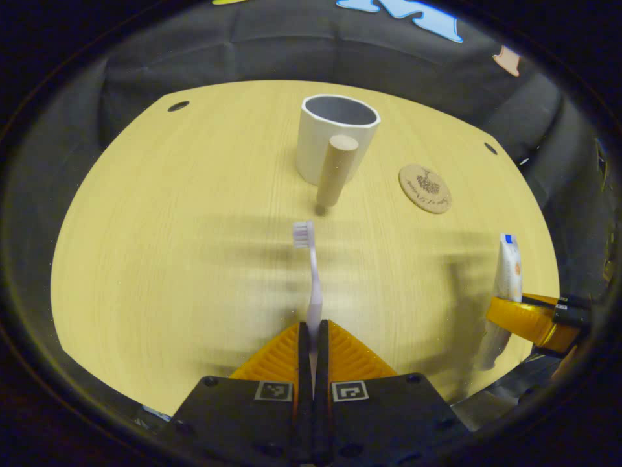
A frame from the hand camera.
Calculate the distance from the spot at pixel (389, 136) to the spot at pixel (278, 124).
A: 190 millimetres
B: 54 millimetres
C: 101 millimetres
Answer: A
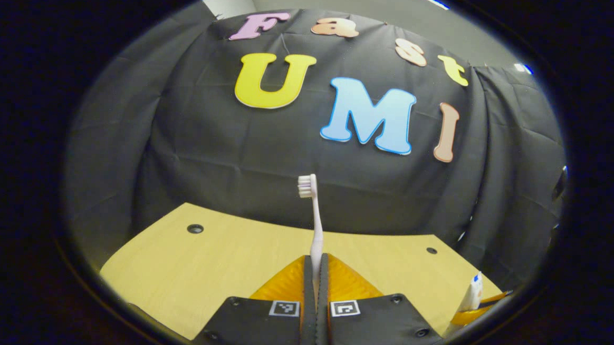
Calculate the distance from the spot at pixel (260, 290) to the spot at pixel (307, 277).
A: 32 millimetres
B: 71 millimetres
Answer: A
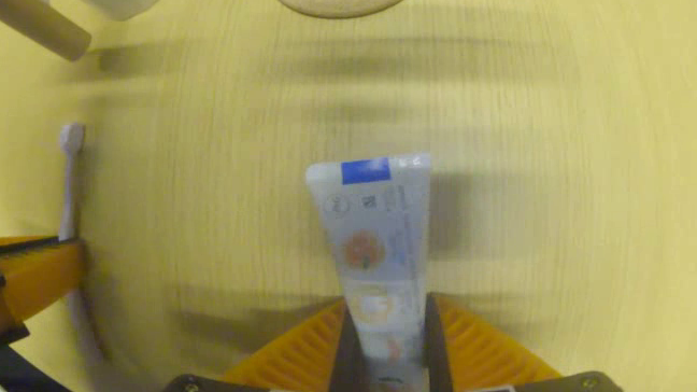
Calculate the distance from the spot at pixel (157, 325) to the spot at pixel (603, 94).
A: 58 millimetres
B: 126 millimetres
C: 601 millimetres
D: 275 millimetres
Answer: D
